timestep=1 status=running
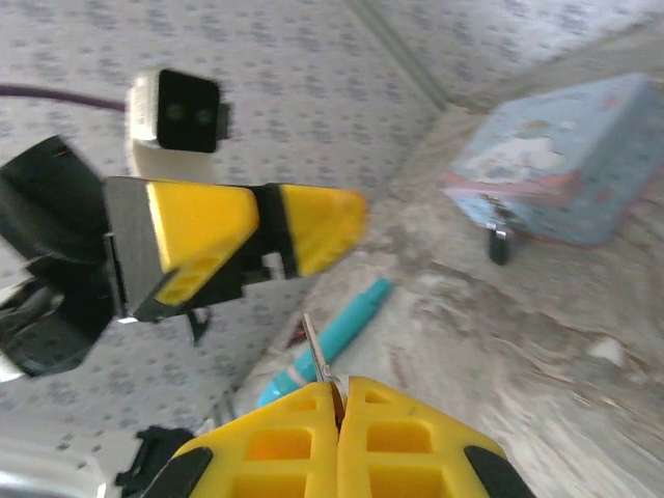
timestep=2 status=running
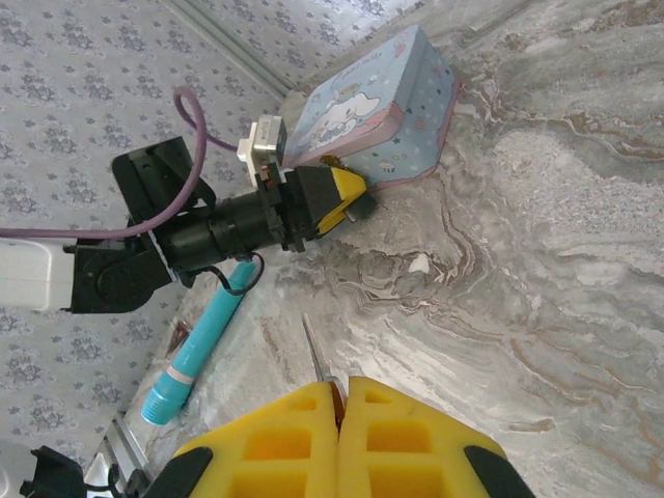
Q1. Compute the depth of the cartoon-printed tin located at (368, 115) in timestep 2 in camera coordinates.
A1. 14.1 inches

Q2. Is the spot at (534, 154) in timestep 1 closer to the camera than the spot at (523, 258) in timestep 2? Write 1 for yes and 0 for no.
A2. 0

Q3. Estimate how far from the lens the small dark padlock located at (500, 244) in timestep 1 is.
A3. 15.9 inches

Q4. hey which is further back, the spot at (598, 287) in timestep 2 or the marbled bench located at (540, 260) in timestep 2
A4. the marbled bench located at (540, 260) in timestep 2

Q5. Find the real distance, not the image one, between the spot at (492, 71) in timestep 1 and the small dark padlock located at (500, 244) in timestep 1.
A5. 17.2 inches

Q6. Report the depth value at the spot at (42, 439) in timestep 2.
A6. 24.6 inches

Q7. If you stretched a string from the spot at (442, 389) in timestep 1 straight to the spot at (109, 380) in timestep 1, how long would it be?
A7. 22.1 inches

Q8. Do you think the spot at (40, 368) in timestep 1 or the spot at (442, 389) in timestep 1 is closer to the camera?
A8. the spot at (40, 368) in timestep 1

